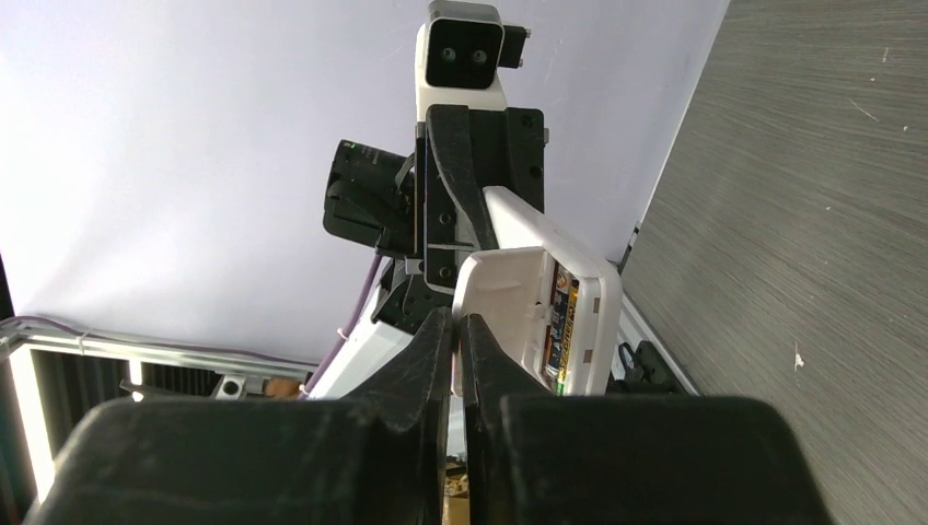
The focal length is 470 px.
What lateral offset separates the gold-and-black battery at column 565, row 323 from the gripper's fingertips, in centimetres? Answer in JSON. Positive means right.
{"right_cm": 3.3}
